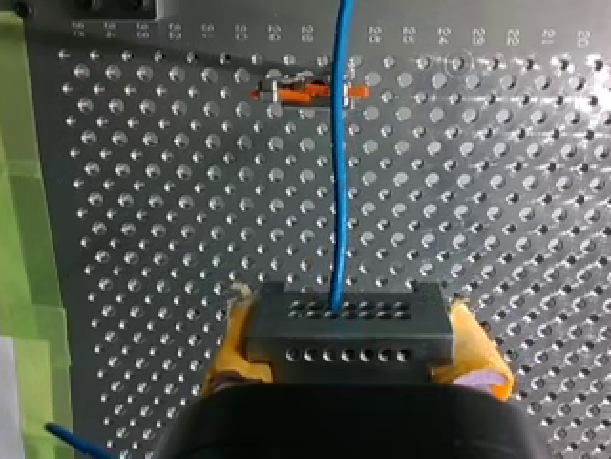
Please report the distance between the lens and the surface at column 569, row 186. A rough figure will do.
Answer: It's about 0.35 meters away.
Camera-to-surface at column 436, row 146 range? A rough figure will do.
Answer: Somewhere near 0.36 meters.
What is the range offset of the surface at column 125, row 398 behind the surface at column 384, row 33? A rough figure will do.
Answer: 0.09 meters farther.
